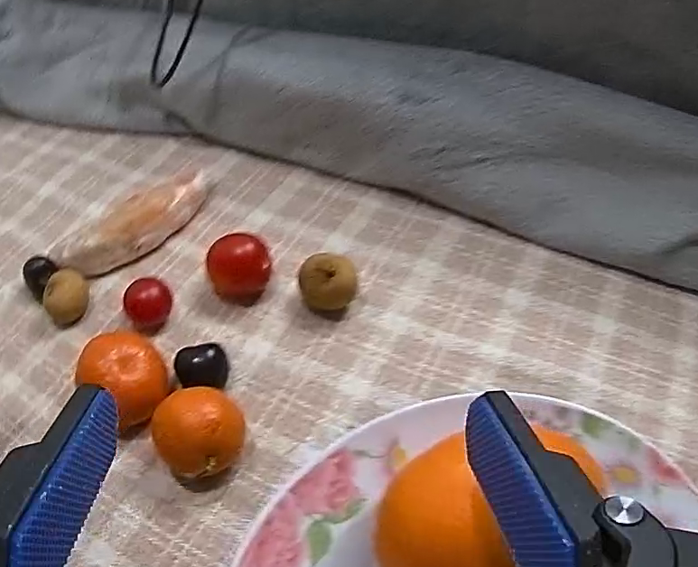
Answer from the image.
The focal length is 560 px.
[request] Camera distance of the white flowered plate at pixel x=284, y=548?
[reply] It's roughly 168 mm from the lens.
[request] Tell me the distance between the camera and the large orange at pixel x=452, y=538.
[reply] About 140 mm.
